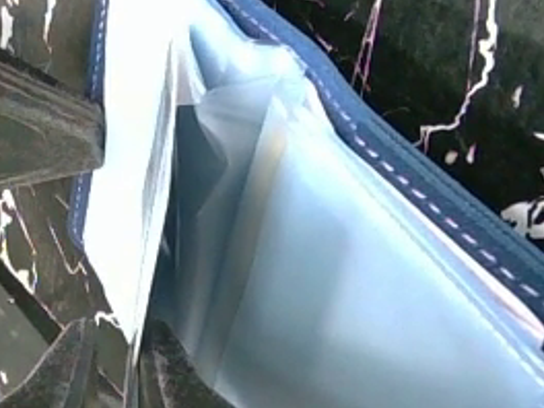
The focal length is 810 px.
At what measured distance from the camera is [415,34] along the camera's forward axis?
139 mm

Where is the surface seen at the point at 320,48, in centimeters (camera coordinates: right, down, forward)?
(0.8, -2.9, 15.4)

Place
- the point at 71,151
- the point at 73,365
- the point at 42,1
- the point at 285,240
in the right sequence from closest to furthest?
1. the point at 73,365
2. the point at 285,240
3. the point at 71,151
4. the point at 42,1

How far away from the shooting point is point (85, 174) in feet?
0.72

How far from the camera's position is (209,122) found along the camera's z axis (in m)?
0.15

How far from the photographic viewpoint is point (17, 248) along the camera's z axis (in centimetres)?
26.9

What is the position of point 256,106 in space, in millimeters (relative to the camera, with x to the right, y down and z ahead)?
(-3, -17, 148)

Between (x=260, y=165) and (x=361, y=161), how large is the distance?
0.02 m

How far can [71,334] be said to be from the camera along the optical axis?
13.1 cm

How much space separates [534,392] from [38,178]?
0.428ft

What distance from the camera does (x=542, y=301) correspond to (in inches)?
4.83

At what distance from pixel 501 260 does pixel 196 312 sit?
6.6cm

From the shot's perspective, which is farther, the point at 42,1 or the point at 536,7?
the point at 42,1

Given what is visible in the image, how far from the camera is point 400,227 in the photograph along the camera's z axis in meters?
0.13

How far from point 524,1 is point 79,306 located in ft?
0.54

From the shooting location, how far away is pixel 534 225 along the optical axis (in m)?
0.13

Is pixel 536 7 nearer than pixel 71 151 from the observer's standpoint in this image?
Yes

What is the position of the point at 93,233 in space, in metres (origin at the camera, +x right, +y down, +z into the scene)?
(-0.049, 0.008, 0.217)

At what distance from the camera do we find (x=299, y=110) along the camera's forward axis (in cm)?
14.3

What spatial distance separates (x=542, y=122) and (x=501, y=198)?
0.01 meters

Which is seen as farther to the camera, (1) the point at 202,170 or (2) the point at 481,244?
(1) the point at 202,170

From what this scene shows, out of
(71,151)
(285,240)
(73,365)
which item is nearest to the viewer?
(73,365)
